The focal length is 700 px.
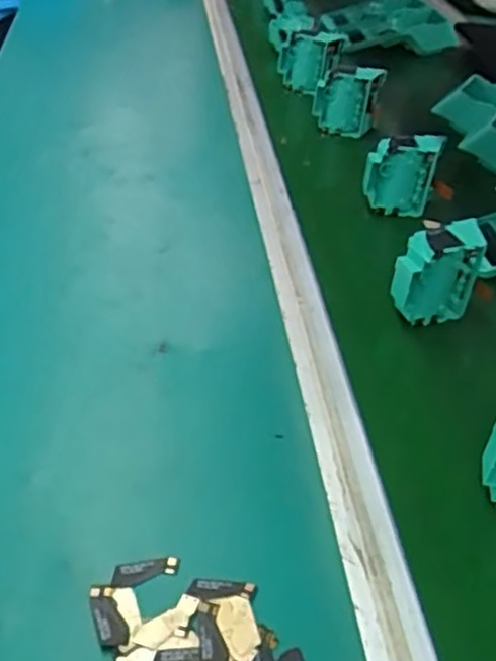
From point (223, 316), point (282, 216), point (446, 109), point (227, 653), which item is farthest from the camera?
point (446, 109)

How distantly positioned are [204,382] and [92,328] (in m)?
0.102

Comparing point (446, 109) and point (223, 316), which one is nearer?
point (223, 316)

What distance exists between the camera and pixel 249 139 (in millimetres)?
810

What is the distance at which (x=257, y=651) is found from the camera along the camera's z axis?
347mm

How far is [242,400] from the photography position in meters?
0.487

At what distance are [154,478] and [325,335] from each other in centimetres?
18.6

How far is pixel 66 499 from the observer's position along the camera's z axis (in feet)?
1.356

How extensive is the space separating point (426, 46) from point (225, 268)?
2.482ft

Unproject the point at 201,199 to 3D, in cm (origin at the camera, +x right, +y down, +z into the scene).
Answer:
(-4.6, -13.0, 69.7)

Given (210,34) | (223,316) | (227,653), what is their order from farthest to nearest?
(210,34)
(223,316)
(227,653)

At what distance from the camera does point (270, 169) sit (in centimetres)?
75.7

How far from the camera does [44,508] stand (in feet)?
1.338

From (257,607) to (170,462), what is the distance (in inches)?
4.43

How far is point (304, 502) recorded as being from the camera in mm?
424

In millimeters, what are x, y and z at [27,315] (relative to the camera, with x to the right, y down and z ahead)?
(-171, -12, 548)

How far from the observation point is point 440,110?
0.886 m

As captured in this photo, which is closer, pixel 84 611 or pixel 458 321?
pixel 84 611

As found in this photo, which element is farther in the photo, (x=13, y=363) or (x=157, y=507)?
(x=13, y=363)

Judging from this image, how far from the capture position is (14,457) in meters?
0.433

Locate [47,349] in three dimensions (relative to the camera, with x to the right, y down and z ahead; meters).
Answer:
(-0.147, 0.014, 0.515)

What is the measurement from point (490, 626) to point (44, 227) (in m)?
0.478

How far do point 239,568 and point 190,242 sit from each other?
0.331 meters
